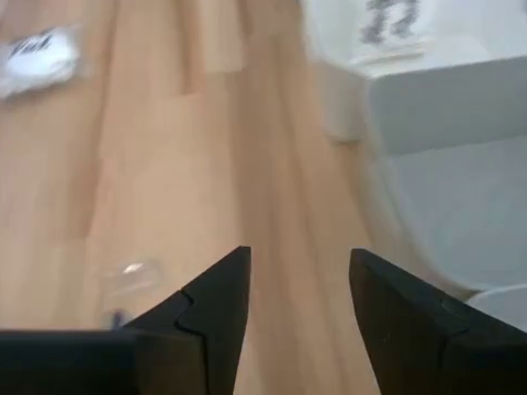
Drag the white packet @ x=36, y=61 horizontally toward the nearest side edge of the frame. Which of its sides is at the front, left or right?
left

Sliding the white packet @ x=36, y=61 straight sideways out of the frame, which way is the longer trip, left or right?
right

